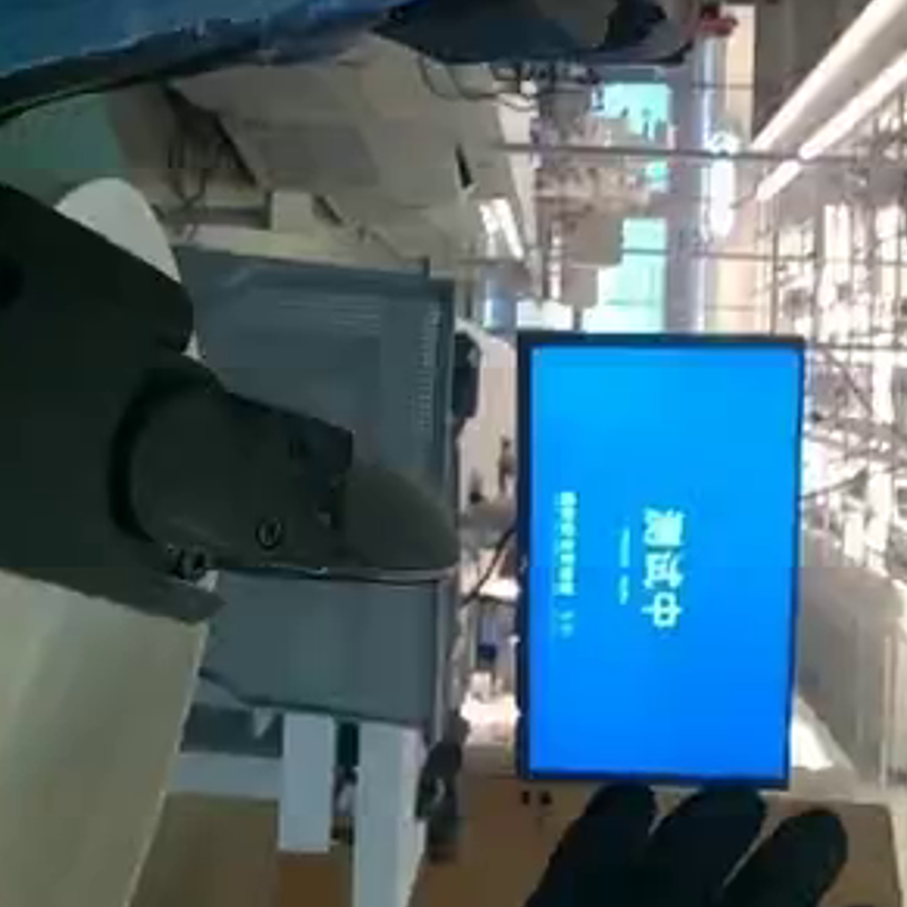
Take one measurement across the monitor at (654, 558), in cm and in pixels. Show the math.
Real span ≈ 37.3 cm
Opposite edges: (521, 557), (795, 561)
Span in pixels = √((795 - 521)² + (561 - 557)²) = 274 px
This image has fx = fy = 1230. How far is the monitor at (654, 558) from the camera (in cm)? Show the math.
Distance from the camera = focal length · real span / span in pixels = 1230 · 37.3 / 274 = 167.4 cm
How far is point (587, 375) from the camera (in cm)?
163.3
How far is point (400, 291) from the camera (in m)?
1.236
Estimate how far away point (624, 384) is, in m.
1.634
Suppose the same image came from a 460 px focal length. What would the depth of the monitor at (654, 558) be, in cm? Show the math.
Distance from the camera = focal length · real span / span in pixels = 460 · 37.3 / 274 = 62.6 cm
